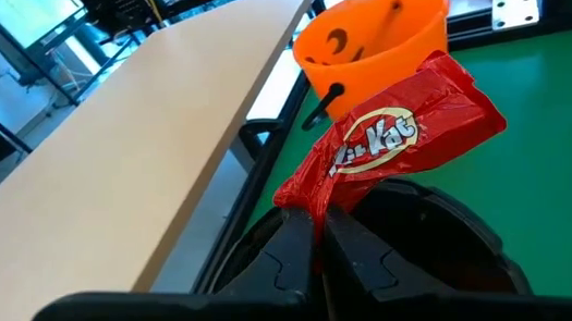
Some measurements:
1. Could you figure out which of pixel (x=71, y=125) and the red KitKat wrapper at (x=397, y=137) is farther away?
Pixel (x=71, y=125)
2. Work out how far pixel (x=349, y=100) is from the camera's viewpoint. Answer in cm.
Approx. 39.1 cm
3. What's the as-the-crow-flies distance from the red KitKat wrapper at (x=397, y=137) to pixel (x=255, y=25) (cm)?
Approx. 86.6 cm
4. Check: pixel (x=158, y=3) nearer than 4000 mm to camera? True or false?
True
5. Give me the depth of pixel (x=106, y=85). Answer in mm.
Approx. 1088 mm
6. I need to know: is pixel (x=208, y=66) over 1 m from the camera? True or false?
False
